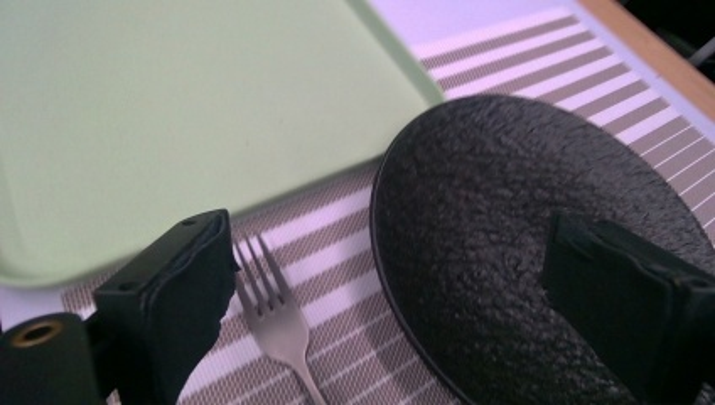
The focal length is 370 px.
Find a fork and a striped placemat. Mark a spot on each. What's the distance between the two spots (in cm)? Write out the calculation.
Fork: at (274, 316), depth ≈ 17.5 cm
Striped placemat: at (535, 56), depth ≈ 31.9 cm
Gap across the image ≈ 26.7 cm
Depth gap = 31.9 − 17.5 = 14.4 cm
Straight-line distance = √(gap across the image² + depth gap²) = √(26.7² + 14.4²) = 30.3 cm
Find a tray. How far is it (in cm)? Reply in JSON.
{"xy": [184, 107], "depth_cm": 22.5}
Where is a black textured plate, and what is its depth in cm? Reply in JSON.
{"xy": [498, 159], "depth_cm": 23.7}
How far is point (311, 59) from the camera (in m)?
0.265
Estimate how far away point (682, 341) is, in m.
0.061
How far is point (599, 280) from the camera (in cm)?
7.4
